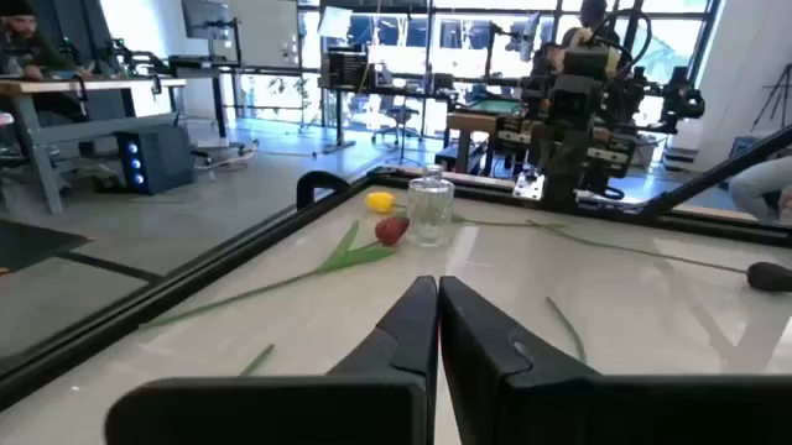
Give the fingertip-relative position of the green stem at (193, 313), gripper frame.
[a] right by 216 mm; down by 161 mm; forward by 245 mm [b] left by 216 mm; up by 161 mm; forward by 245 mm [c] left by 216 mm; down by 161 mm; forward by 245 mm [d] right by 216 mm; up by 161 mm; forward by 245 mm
c
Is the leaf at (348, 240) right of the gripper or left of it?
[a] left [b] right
a
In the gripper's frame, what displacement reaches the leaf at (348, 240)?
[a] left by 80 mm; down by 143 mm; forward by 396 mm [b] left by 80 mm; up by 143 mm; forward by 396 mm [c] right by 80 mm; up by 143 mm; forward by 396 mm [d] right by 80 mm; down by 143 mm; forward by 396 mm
a
